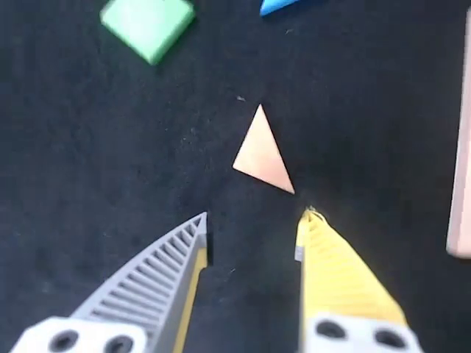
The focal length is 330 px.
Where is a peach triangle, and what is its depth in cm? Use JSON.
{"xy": [263, 154], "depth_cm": 16.5}
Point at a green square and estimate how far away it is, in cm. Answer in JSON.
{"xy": [148, 25], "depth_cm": 16.3}
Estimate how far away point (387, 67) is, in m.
0.167
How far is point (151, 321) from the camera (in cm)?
8.0
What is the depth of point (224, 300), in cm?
18.0
